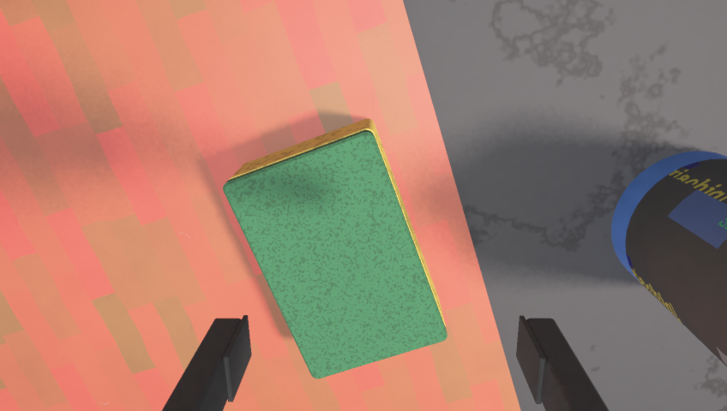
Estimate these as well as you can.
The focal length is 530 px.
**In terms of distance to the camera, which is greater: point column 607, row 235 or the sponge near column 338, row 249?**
point column 607, row 235

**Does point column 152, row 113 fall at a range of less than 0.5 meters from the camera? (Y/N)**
Y

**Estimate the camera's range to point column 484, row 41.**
22.2 centimeters

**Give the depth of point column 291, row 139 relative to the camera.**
23.5 centimeters

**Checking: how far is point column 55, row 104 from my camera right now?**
23.2 centimeters

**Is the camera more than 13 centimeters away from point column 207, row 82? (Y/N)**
Y

